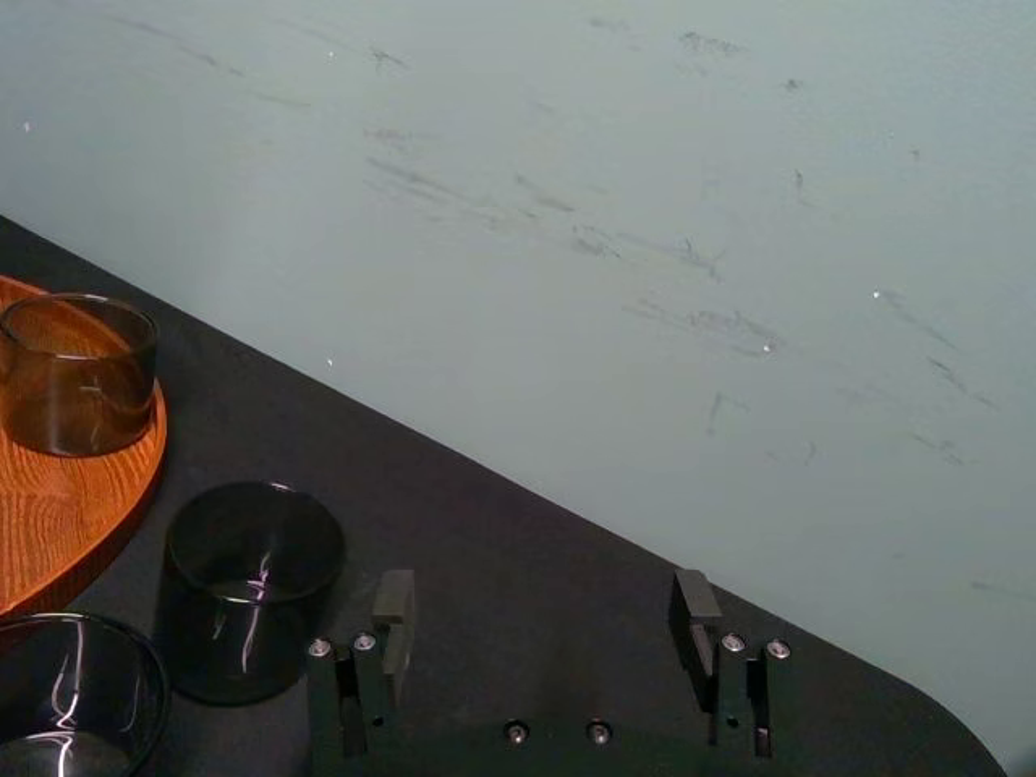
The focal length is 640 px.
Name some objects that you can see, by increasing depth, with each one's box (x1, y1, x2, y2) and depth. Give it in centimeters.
dark glass cup: [0, 614, 170, 777], 20.7 cm
round wooden tray: [0, 275, 167, 618], 28.0 cm
dark glass cup: [155, 482, 346, 706], 28.4 cm
dark glass cup: [0, 295, 157, 456], 29.3 cm

